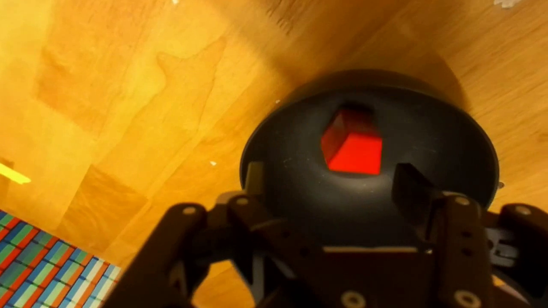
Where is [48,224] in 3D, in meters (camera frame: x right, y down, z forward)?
(-0.335, 0.103, 0.466)

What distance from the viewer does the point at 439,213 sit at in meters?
0.120

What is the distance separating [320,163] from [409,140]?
7.7 cm

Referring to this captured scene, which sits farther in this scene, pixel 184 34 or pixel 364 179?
pixel 364 179

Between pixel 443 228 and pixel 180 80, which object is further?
pixel 180 80

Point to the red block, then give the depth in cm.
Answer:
[359, 154], 22.0 cm

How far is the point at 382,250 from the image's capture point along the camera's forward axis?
97 mm

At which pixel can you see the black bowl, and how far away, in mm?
(453, 132), 213 mm

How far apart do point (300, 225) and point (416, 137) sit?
0.126 metres

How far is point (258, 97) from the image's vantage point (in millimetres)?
260

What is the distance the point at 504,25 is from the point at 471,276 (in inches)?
7.44

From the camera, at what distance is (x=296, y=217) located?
0.952 feet

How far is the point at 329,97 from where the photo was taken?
237mm

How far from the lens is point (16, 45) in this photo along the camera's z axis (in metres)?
0.272

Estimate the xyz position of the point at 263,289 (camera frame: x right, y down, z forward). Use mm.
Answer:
(-4, 43, 101)

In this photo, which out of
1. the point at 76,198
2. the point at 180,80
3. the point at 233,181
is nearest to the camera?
the point at 180,80

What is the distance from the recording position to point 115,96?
0.287 meters

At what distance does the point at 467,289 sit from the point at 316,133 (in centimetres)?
19.8

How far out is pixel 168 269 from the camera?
8.4 cm
